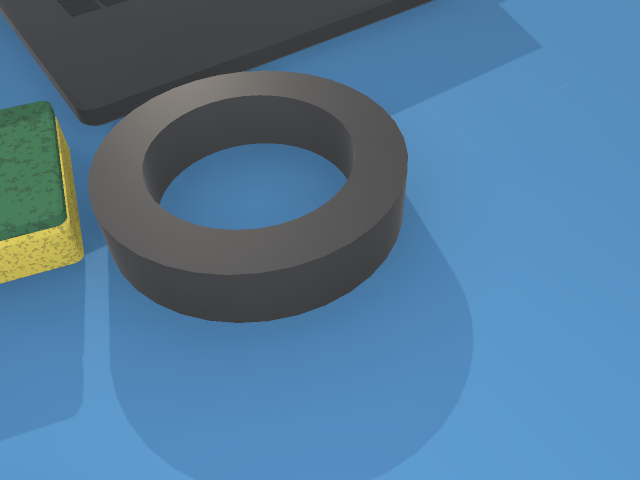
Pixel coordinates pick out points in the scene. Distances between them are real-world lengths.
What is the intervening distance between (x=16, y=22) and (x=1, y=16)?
42 millimetres

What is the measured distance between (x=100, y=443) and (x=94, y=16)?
0.24 m

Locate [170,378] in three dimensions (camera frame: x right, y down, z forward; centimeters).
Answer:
(-4.5, 4.2, 18.3)

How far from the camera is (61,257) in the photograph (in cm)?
21.0

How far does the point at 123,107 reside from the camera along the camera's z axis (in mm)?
273

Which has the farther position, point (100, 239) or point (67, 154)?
point (67, 154)

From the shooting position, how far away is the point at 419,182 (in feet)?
0.79

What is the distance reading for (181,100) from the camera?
243mm

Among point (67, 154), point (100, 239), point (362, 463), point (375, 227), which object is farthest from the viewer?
point (67, 154)

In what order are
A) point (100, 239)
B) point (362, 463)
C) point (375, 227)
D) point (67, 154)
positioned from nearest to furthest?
point (362, 463) → point (375, 227) → point (100, 239) → point (67, 154)

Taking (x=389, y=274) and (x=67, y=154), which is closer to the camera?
(x=389, y=274)

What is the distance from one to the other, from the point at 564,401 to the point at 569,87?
0.551 ft

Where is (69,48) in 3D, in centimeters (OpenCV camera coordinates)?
(-12.3, -9.4, 29.9)

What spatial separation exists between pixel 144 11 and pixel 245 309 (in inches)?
8.20

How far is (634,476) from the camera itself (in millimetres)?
159

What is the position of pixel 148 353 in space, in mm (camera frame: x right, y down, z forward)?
(-53, 35, 189)

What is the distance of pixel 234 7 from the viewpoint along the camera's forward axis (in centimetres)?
32.4

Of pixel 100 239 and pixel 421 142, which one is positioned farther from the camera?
pixel 421 142

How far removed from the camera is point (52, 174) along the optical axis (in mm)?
211

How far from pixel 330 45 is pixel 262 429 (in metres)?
0.21

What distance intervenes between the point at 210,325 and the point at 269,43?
16.2 cm

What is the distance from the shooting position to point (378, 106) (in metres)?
0.24

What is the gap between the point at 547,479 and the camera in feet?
0.52
